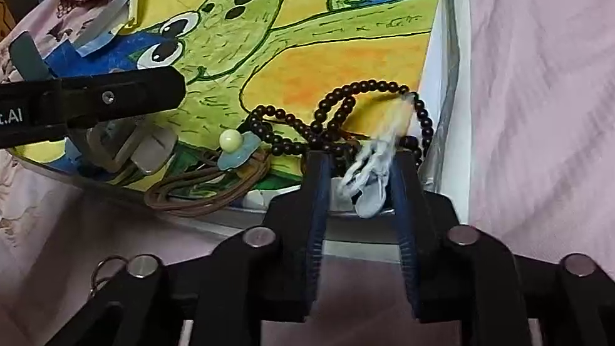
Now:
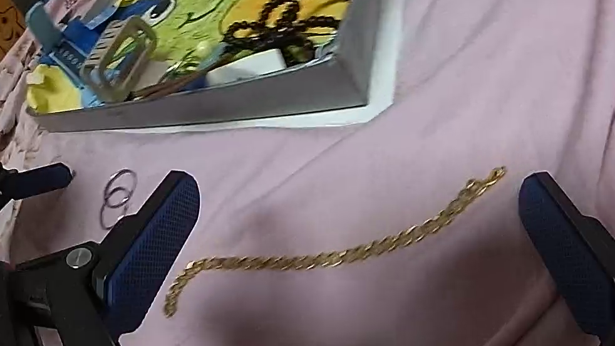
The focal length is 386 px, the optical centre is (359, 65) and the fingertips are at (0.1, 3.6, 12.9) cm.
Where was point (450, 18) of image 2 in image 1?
[529, 153]
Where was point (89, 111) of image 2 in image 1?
[75, 176]
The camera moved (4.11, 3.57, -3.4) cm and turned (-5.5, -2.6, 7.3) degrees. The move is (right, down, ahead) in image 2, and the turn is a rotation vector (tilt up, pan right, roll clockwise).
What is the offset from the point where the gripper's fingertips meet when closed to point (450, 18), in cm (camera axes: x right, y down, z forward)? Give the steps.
Match in image 1: (529, 153)
Lens distortion: too large to triangulate
Estimated depth ≈ 18.6 cm
Right of the camera = (x - centre x) · depth / focal length = (450 - 359) · 18.6 / 386 = 4.4 cm
Down from the camera = (y - centre y) · depth / focal length = (18 - 65) · 18.6 / 386 = -2.3 cm
From the fingertips = (right, down, depth) - fingertips = (4.4, -2.3, 18.6) - (0.1, 3.6, 12.9) = (4.3, -5.9, 5.7) cm
Between the fingers? no
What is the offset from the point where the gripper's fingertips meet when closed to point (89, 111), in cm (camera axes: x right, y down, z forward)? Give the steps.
Match in image 1: (75, 176)
Lens distortion: too large to triangulate
Estimated depth ≈ 22.0 cm
Right of the camera ≈ -18.8 cm
Down from the camera ≈ 3.3 cm
From the fingertips = (right, down, depth) - fingertips = (-18.8, 3.3, 22.0) - (0.1, 3.6, 12.9) = (-18.9, -0.3, 9.1) cm
Between the fingers? no
